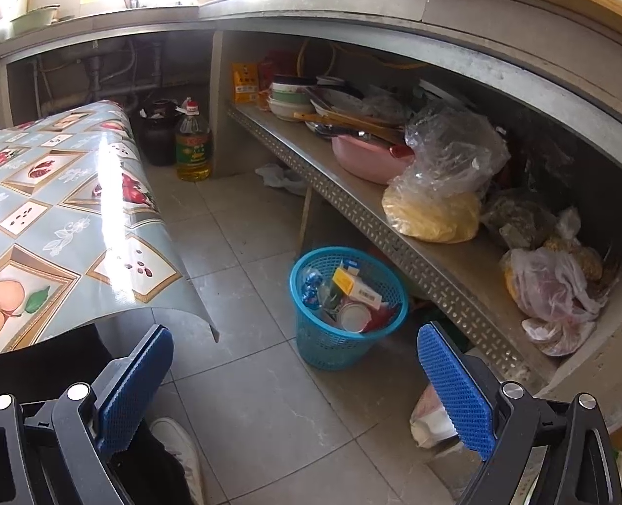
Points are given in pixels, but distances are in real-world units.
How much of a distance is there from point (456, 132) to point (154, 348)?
0.512m

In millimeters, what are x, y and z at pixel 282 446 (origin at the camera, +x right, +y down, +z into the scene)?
(-56, 405, 541)

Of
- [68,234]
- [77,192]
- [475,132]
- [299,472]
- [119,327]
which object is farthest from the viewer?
[119,327]

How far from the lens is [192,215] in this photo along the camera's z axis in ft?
3.470

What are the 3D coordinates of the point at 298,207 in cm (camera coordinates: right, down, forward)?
(-4.7, -17.8, 120.2)

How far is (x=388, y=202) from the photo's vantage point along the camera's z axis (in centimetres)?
58.4

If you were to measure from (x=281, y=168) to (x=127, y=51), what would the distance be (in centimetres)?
102.0

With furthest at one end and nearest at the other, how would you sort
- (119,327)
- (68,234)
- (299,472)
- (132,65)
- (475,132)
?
(132,65) > (119,327) > (299,472) > (475,132) > (68,234)

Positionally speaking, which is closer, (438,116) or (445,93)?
(438,116)

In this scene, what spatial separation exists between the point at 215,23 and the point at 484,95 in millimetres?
982

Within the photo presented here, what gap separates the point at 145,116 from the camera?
44.50 inches

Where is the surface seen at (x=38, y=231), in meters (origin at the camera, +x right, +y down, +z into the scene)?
(-0.295, -0.021, 0.231)

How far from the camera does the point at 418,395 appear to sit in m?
0.669

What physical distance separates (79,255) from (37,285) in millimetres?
51

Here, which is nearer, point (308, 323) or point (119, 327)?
point (308, 323)

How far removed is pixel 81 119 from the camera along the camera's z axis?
0.504 metres

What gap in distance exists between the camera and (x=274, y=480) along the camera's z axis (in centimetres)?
48.2

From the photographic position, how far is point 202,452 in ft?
1.626

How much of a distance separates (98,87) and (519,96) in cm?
171.3

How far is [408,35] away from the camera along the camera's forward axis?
0.332 meters

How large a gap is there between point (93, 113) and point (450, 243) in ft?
2.762

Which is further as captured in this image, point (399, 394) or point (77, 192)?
point (399, 394)

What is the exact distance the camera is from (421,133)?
442 millimetres
